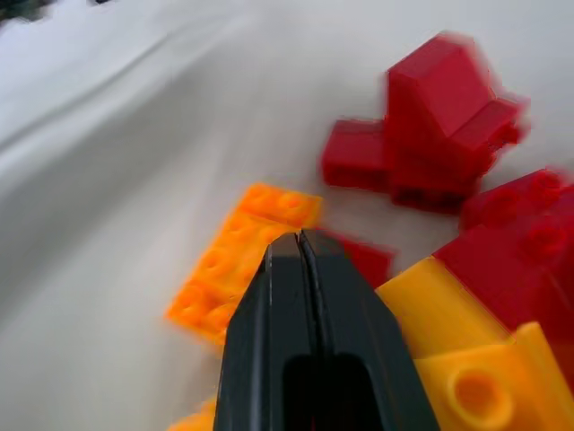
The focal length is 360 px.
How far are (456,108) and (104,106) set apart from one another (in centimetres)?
23.9

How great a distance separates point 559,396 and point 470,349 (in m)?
0.016

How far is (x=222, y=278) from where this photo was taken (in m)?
0.113

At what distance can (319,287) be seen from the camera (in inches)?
2.67

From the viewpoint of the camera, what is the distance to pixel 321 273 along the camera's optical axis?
0.071 m

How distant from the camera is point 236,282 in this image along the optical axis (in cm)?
11.2

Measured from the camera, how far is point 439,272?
0.087m

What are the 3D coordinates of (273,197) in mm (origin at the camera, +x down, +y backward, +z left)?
(-7, -141, 4)

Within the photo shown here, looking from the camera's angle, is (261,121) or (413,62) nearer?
(413,62)

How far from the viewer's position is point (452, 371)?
2.58 inches

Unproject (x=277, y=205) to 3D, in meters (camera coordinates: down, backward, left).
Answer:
(-0.004, -0.137, 0.002)

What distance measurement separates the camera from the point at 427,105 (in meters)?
0.117

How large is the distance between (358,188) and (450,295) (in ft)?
0.261

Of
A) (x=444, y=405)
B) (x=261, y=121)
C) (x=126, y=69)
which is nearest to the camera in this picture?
(x=444, y=405)

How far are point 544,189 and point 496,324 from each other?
0.196 ft

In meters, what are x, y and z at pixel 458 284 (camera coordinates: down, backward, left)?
(0.017, -0.087, -0.044)

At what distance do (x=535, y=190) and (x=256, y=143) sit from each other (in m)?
0.130

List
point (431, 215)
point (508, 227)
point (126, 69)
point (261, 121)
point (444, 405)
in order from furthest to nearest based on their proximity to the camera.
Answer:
point (126, 69) → point (261, 121) → point (431, 215) → point (508, 227) → point (444, 405)

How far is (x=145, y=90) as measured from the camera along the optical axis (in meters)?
0.260

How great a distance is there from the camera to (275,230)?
0.407ft

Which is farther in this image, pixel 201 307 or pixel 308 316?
pixel 201 307

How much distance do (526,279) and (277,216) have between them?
0.078 metres
